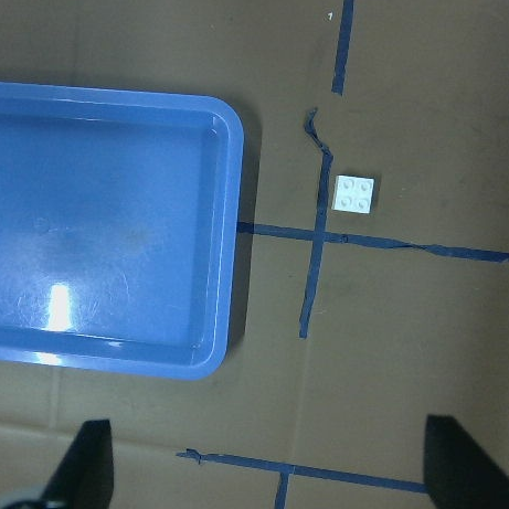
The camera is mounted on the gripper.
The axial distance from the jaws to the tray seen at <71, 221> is 36 cm.
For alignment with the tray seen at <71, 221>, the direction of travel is left.
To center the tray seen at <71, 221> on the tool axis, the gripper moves 17 cm left and 5 cm up.
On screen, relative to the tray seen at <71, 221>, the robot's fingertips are lower.
